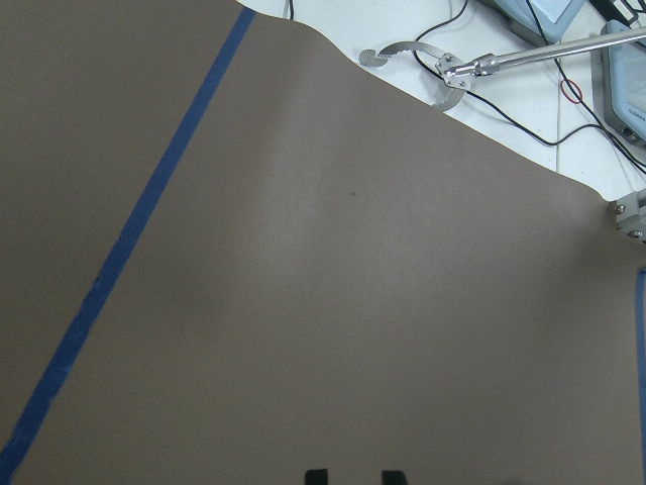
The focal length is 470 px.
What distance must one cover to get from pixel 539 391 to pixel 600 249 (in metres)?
0.158

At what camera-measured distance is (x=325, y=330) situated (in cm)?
28.8

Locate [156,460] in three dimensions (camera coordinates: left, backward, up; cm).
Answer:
(8.2, -23.0, -10.5)

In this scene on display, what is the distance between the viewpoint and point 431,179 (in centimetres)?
36.8

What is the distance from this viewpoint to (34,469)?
21.0 centimetres

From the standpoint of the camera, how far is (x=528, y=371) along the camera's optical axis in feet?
1.102

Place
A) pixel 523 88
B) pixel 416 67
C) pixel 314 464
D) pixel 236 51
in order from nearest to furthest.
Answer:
pixel 314 464, pixel 236 51, pixel 416 67, pixel 523 88

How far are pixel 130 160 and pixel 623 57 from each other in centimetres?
76.4

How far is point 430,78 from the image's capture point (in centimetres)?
57.2

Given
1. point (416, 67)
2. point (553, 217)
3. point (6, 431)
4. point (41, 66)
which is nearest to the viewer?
point (6, 431)

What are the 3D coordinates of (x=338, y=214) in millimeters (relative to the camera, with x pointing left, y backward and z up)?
(-10, -323, 21)

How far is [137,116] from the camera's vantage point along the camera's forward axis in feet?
0.958

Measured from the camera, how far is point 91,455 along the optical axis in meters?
0.220

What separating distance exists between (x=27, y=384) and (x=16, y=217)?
8.6 cm

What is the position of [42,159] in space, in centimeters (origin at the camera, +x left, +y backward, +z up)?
(15.6, -26.1, 4.8)

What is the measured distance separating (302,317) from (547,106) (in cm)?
53.4

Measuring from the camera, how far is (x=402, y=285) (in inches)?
12.65

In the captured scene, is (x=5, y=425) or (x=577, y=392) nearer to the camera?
(x=5, y=425)

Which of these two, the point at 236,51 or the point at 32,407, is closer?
the point at 32,407

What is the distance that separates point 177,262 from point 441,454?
0.645 feet

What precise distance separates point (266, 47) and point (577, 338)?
32.6 cm

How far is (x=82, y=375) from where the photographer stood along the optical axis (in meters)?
0.231
